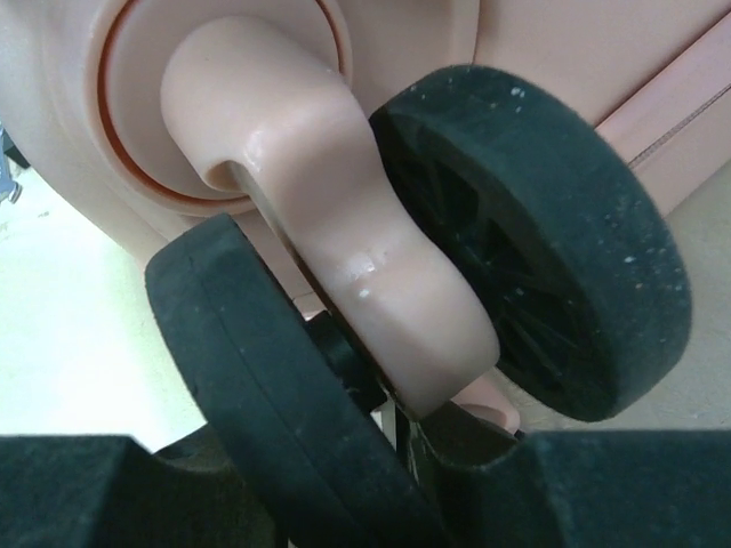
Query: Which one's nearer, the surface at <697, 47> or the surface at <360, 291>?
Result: The surface at <360, 291> is the nearer one.
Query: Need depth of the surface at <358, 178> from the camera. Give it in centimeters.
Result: Looks like 7.5 centimetres.
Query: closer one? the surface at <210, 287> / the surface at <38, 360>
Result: Closer: the surface at <210, 287>
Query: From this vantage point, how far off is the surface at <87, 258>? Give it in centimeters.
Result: I'd estimate 38.7 centimetres.
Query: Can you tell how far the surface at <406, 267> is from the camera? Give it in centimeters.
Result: Approximately 7.1 centimetres.
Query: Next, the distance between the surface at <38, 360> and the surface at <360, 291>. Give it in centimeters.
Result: Somewhere around 36.7 centimetres.
